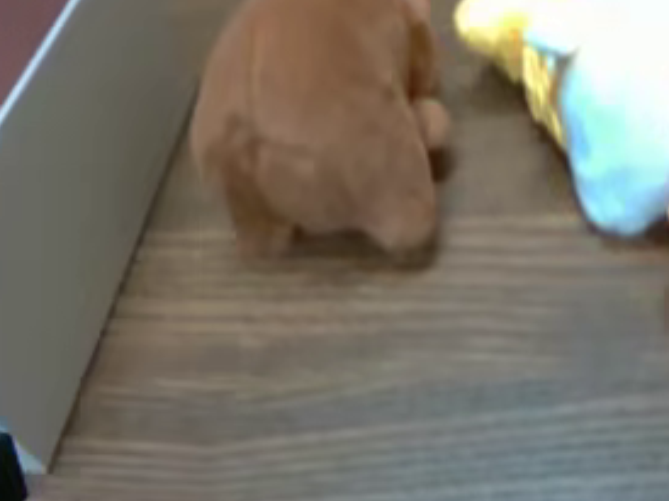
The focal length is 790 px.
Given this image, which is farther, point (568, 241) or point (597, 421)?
point (568, 241)

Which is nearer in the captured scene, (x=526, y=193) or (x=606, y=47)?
(x=606, y=47)

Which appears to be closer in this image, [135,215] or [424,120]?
[424,120]

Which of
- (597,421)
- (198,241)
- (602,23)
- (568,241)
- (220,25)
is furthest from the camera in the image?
(220,25)

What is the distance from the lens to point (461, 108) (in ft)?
1.108

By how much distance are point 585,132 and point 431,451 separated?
11.8cm

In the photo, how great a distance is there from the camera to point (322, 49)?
0.256 m

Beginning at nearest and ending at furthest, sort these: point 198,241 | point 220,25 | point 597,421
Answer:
1. point 597,421
2. point 198,241
3. point 220,25

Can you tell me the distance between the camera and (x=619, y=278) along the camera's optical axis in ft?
0.873

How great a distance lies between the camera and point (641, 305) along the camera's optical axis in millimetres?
258

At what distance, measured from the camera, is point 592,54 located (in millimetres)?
256

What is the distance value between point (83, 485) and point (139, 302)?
70 mm

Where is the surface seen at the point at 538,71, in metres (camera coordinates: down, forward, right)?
(-0.068, 0.290, 0.077)

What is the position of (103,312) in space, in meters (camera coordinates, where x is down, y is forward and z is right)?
(0.022, 0.303, -0.086)

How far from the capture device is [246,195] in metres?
0.276

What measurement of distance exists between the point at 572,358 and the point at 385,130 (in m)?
0.095

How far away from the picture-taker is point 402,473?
0.240 meters

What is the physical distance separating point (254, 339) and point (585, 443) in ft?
0.381

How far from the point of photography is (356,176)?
0.260 meters

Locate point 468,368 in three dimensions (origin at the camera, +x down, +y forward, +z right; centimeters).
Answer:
(3.8, 25.7, 4.4)

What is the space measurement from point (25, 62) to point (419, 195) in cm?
22.0

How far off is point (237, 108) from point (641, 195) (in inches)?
5.42

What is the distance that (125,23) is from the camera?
315 mm
